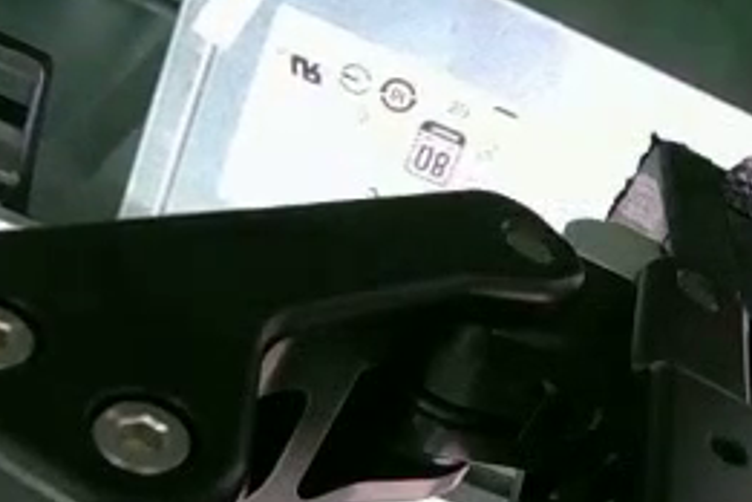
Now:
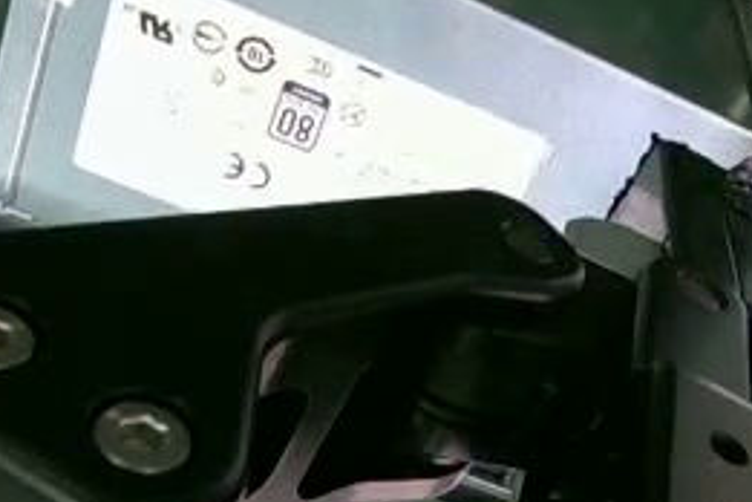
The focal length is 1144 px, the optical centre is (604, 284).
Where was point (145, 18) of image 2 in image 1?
[296, 61]
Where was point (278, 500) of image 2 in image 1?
on the gripper
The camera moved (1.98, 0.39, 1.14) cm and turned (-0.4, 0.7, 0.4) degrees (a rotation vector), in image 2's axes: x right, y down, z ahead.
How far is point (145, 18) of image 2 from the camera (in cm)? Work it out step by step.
Match in image 1: (296, 61)
Lens distortion: small
With the camera's turn undone = (296, 61) rotated by (0.4, -0.7, -0.4) degrees = (279, 54)
Parallax in x = 279 − 145 = 134 px
Pixels from centre = 279 − 604 = -325 px
Depth = (focal length × move right − pixels from centre × move ahead) ÷ parallax = (1144 × 1.98 − (-325) × 1.14) ÷ 134 = (2265.12 − (-370.5)) ÷ 134 = 2635.62 ÷ 134 = 19.7 cm
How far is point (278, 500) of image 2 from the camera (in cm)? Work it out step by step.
Match in image 1: it moves with the camera, so can't triangulate
Depth by eye ≈ 10.3 cm
